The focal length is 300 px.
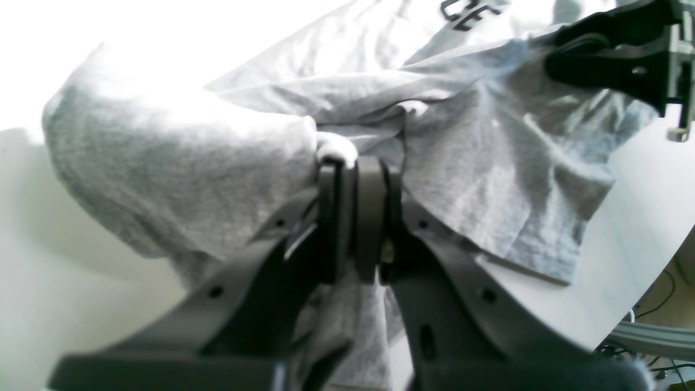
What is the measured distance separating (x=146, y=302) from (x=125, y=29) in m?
0.194

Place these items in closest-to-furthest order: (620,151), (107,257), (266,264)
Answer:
1. (266,264)
2. (107,257)
3. (620,151)

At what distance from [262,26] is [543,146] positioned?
233 mm

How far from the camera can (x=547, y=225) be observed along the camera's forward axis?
0.741 ft

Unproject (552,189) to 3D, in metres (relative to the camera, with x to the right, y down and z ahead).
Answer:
(0.153, -0.007, 0.226)

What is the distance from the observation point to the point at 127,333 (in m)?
0.182

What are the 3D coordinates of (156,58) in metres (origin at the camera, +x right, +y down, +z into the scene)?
(-0.143, -0.101, 0.212)

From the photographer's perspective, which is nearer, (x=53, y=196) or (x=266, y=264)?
(x=266, y=264)

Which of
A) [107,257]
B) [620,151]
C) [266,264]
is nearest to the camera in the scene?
[266,264]

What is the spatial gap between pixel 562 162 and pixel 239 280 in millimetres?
248

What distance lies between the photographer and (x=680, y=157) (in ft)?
0.836

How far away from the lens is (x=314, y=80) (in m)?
0.213

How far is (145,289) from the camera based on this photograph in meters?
0.188

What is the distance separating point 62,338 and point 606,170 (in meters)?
0.397

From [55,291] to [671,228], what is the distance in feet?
1.504

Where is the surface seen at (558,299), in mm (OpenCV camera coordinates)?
(158, 78, 226)

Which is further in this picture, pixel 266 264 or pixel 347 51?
pixel 347 51

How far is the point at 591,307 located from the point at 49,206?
0.393 metres

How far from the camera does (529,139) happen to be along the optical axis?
223 millimetres

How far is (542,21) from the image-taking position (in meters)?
0.247

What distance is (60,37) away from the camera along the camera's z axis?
0.674 feet

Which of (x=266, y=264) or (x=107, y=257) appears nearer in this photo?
(x=266, y=264)

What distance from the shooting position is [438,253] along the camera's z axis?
0.073 m
